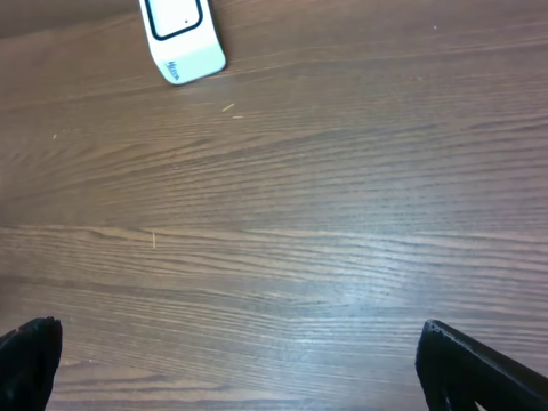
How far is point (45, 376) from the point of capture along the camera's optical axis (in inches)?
3.31

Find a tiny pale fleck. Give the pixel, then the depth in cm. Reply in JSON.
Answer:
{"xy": [227, 107], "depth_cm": 48.6}

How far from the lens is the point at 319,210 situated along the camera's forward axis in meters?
0.412

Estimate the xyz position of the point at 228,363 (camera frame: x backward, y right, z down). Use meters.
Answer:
(-0.379, -0.047, 0.163)

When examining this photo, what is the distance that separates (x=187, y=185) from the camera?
18.13 inches

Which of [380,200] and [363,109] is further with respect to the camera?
[363,109]

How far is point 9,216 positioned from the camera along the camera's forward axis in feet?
1.686

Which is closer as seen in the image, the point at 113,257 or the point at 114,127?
the point at 113,257

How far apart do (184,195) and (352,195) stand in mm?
202

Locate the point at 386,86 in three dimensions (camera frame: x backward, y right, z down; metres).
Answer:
(-0.445, 0.130, -0.139)

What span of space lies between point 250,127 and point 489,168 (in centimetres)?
26.3

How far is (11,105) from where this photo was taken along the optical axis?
59.4 cm

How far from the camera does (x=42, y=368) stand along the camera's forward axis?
83 millimetres

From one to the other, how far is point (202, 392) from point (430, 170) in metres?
0.329

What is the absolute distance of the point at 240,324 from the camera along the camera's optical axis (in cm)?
39.0

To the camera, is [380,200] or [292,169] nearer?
[380,200]

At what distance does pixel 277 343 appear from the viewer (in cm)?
37.6

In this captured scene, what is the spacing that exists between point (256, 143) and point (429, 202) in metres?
0.205
